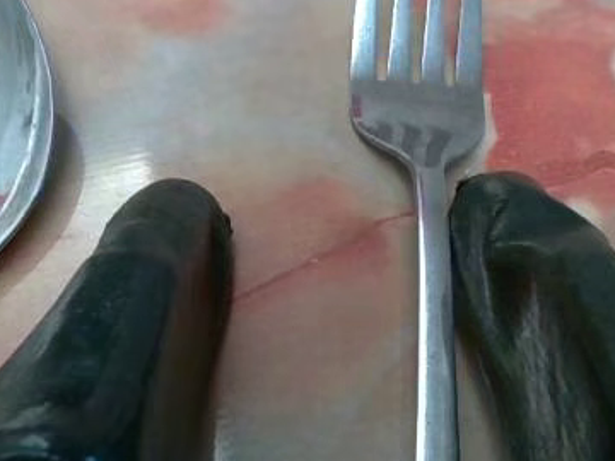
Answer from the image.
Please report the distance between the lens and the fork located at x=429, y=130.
The fork located at x=429, y=130 is at a depth of 0.123 meters.
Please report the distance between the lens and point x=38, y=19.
Point x=38, y=19 is at a depth of 0.134 meters.
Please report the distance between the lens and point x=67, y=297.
Point x=67, y=297 is at a depth of 0.077 meters.
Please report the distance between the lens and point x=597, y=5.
Point x=597, y=5 is at a depth of 0.151 meters.
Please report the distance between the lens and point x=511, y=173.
Point x=511, y=173 is at a depth of 0.112 meters.
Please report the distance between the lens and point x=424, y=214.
Point x=424, y=214 is at a depth of 0.111 meters.
